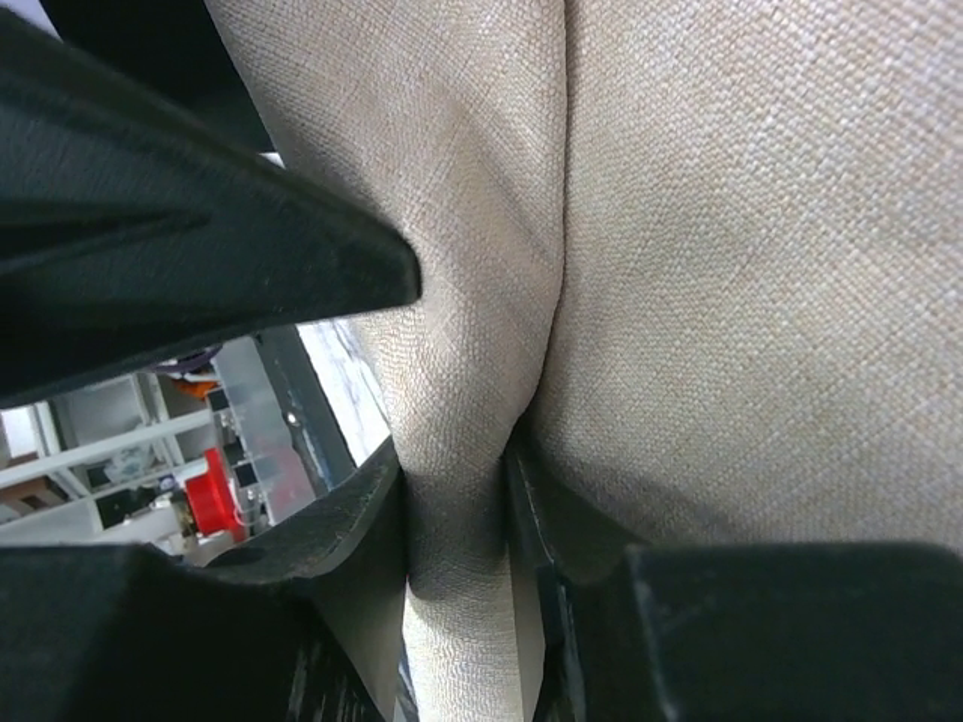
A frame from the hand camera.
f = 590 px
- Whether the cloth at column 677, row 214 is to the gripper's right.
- Yep
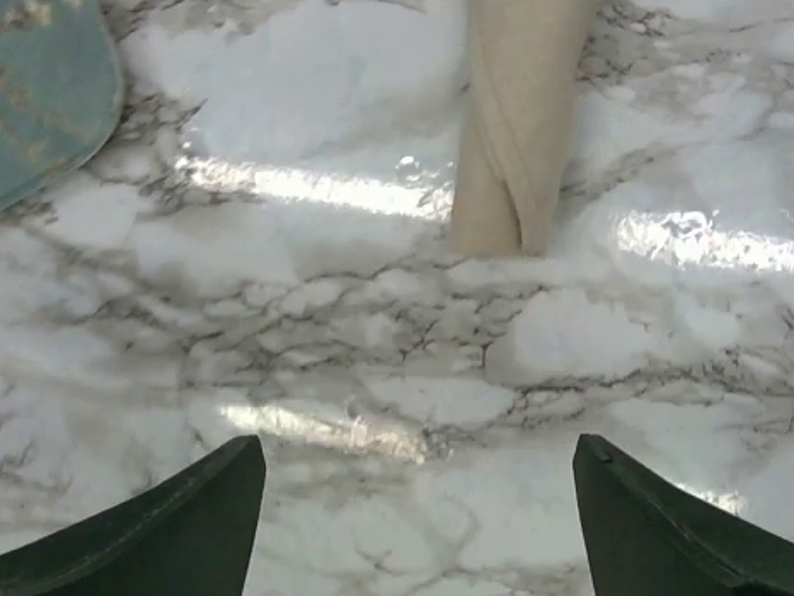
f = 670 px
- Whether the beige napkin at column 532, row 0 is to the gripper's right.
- Yep
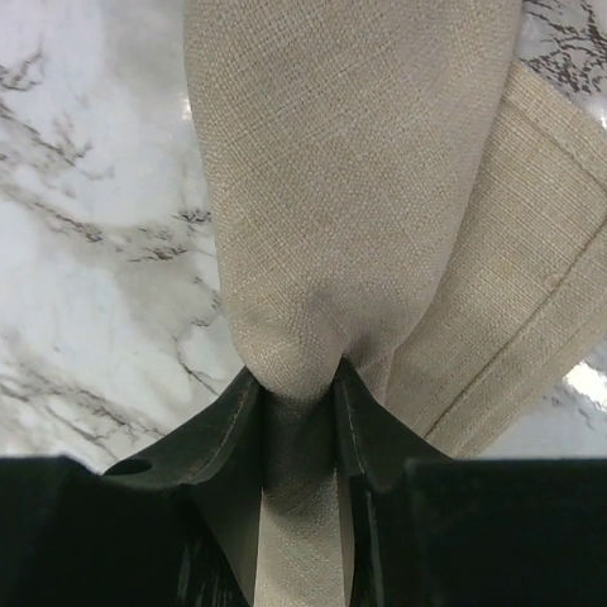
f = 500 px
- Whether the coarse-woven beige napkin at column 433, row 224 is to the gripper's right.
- Yep
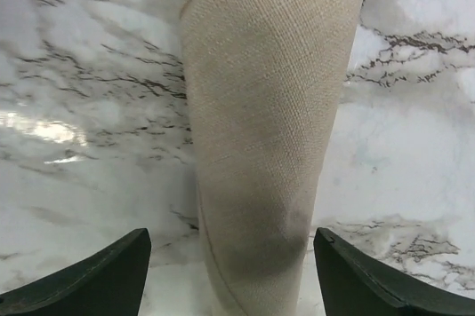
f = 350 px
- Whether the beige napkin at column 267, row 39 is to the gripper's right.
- Yep
